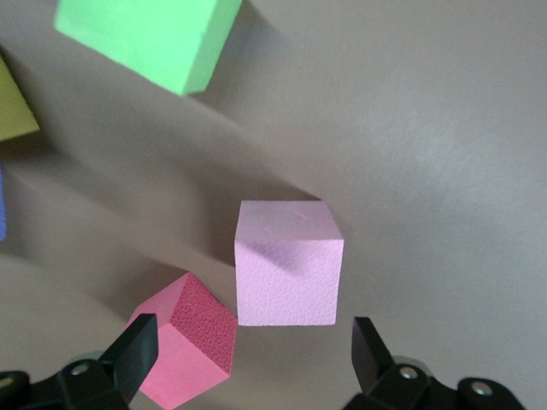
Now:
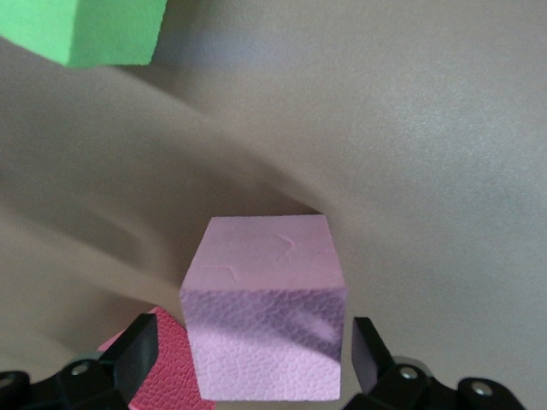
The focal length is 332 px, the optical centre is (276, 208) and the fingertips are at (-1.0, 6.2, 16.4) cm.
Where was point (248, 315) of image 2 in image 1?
[279, 259]
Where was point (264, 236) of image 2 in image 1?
[283, 212]
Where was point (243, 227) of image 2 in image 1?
[267, 207]
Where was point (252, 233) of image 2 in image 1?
[274, 211]
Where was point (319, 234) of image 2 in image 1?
[321, 212]
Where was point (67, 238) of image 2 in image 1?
[124, 216]
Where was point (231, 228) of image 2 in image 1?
[258, 207]
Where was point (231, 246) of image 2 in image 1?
[261, 217]
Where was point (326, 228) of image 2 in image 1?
[326, 208]
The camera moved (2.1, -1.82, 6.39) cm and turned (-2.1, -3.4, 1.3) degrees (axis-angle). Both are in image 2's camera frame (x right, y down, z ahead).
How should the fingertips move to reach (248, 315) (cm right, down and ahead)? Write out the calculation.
Same point in image 1: (279, 259)
Lens distortion: small
With the camera's turn undone = (279, 259) rotated by (2.1, 3.4, -1.3) degrees = (300, 246)
Disparity in y = 246 - 315 = -69 px
Pixels from centre = 246 - 208 = 38 px
Depth = (focal length * move down - pixels from centre * move ahead) / disparity = (332 * (-1.82) - 38 * 6.39) / (-69) = (-604.24 - 242.82) / (-69) = -847.06 / (-69) = 12.3 cm
Right of the camera = (x - centre x) * depth / focal length = (248 - 276) * 12.3 / 332 = -1.0 cm
Down from the camera = (y - centre y) * depth / focal length = (315 - 208) * 12.3 / 332 = 4.0 cm
From the fingertips = (right, down, depth) - fingertips = (-1.0, 4.0, 12.3) - (-1.0, 6.2, 16.4) = (0.0, -2.2, -4.1) cm
Is that point where the fingertips would close? no
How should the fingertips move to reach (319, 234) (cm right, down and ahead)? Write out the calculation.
Same point in image 1: (321, 212)
Lens distortion: small
With the camera's turn undone = (321, 212) rotated by (2.1, 3.4, -1.3) degrees = (341, 199)
Disparity in y = 199 - 234 = -35 px
Pixels from centre = 199 - 208 = -9 px
Depth = (focal length * move down - pixels from centre * move ahead) / disparity = (332 * (-1.82) - (-9) * 6.39) / (-35) = (-604.24 - (-57.51)) / (-35) = -546.73 / (-35) = 15.6 cm
Right of the camera = (x - centre x) * depth / focal length = (319 - 276) * 15.6 / 332 = 2.0 cm
Down from the camera = (y - centre y) * depth / focal length = (234 - 208) * 15.6 / 332 = 1.2 cm
From the fingertips = (right, down, depth) - fingertips = (2.0, 1.2, 15.6) - (-1.0, 6.2, 16.4) = (3.0, -5.0, -0.8) cm
Is that point where the fingertips would close? no
